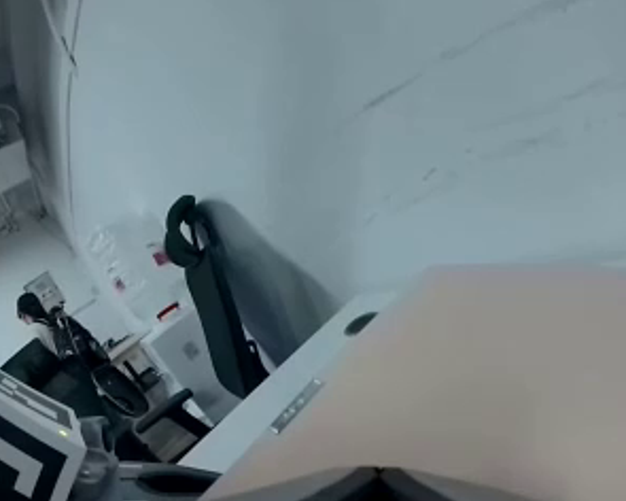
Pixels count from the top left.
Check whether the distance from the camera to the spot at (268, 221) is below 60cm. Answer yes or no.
No
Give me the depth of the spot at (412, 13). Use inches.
14.8
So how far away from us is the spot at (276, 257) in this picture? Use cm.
84.8
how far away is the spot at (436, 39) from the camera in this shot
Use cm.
37.1
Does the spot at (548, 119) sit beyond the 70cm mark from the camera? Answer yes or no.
No
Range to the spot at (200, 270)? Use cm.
92.0
